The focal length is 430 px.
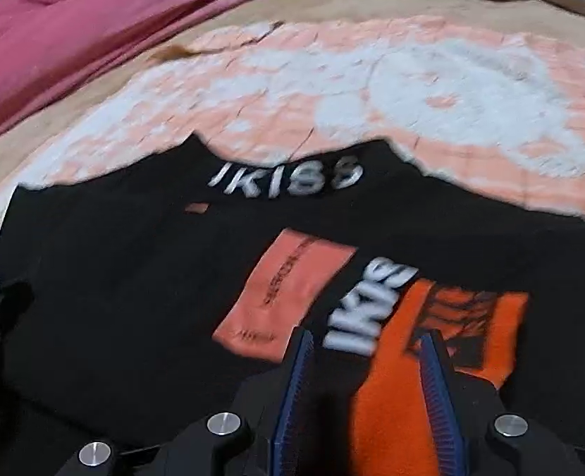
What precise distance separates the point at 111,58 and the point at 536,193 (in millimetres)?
648

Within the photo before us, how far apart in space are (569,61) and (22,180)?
0.60 m

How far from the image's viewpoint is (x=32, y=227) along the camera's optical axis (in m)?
0.27

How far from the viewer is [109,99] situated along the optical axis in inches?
18.88

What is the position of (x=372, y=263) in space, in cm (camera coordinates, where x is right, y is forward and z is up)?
(3.6, 19.2, -1.1)

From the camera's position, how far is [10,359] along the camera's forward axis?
18.6 cm

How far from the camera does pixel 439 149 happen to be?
0.29 metres

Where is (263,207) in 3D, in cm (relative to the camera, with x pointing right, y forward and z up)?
(-1.7, 24.5, 1.7)

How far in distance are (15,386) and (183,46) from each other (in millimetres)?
489

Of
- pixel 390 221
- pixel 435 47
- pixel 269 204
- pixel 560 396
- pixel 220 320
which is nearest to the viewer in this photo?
pixel 560 396

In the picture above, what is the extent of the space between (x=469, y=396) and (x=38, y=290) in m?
0.23

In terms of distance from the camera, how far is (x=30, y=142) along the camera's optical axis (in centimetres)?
44.6

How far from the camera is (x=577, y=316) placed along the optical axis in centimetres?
15.4

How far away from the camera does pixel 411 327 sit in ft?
0.53

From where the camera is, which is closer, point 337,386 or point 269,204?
point 337,386

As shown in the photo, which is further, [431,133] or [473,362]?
[431,133]

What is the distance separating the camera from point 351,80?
38.7cm

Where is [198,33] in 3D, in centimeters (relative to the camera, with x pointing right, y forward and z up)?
(-17.1, 66.6, 34.2)

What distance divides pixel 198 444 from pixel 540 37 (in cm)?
57.5

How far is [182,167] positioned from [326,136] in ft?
0.36

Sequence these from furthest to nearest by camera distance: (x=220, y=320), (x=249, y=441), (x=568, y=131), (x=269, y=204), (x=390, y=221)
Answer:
(x=568, y=131), (x=269, y=204), (x=390, y=221), (x=220, y=320), (x=249, y=441)

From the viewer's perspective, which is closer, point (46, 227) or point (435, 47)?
point (46, 227)

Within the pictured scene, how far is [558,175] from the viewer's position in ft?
0.80
